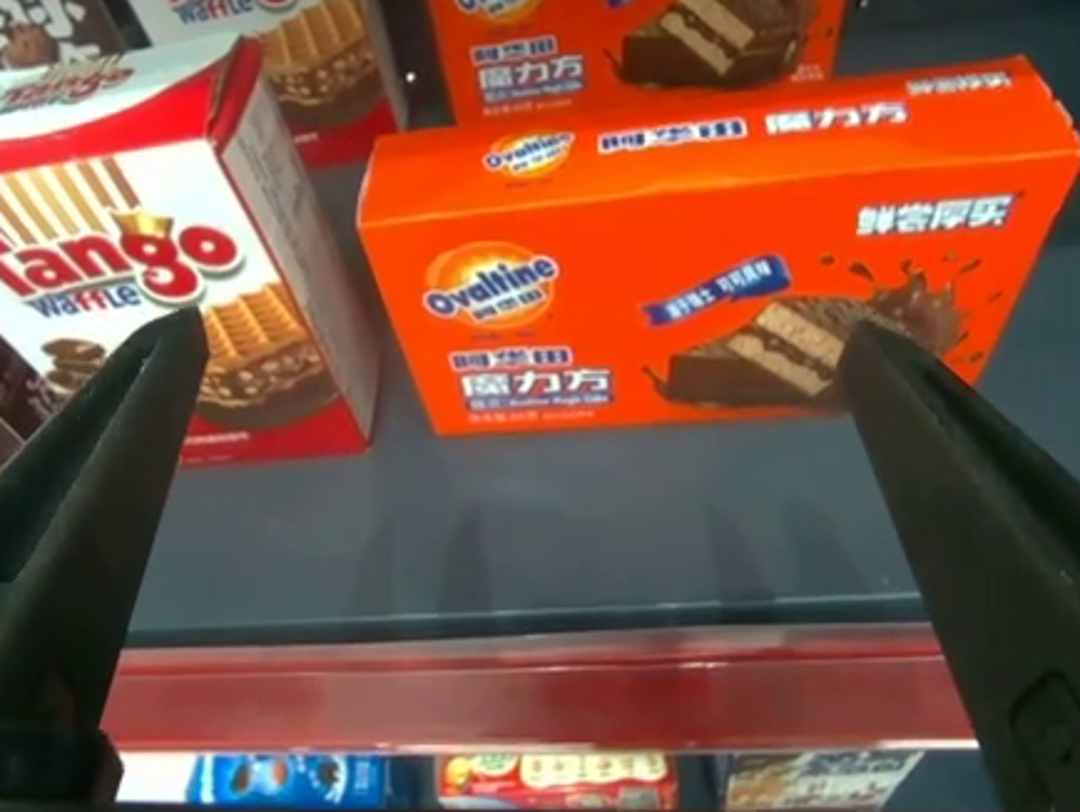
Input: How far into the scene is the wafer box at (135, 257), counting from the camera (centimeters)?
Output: 21.5 centimeters.
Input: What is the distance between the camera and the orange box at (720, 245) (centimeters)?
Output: 20.8 centimeters.
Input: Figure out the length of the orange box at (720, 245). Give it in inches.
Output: 6.7 inches.
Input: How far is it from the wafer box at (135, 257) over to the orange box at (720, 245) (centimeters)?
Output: 15.3 centimeters.
